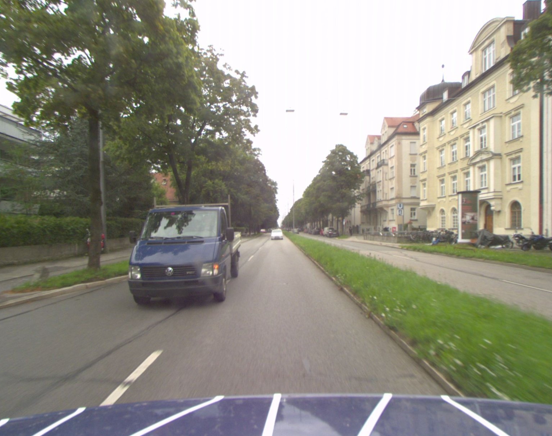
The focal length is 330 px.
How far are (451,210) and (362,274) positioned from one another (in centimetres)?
3372

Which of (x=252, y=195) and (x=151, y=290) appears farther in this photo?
(x=252, y=195)

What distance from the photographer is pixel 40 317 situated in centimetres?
661

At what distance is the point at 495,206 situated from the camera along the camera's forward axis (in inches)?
1128

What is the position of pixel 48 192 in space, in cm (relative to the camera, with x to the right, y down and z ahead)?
(-1370, -152, 1985)

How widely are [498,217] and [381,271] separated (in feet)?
87.5

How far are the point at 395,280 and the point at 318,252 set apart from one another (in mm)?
7895

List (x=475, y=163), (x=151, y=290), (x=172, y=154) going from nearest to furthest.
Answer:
(x=151, y=290) → (x=172, y=154) → (x=475, y=163)

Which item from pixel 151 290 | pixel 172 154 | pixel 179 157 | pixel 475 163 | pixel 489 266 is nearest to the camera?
pixel 151 290

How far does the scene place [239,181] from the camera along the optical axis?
211 ft

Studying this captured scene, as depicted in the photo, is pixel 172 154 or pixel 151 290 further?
pixel 172 154

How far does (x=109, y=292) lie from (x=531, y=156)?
3013 cm

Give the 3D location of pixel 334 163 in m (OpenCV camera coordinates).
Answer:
(11.96, -11.14, 67.40)

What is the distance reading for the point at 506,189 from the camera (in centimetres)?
2802

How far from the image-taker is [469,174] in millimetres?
34254

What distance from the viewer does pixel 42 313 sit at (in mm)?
6971

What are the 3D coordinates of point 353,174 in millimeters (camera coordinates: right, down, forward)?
(14778, -8142, 62346)

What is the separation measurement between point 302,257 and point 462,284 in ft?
30.6

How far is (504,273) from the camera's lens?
1194 cm

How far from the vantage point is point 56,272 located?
12011 mm

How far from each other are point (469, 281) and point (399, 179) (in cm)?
4675

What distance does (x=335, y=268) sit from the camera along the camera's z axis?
10.0 m
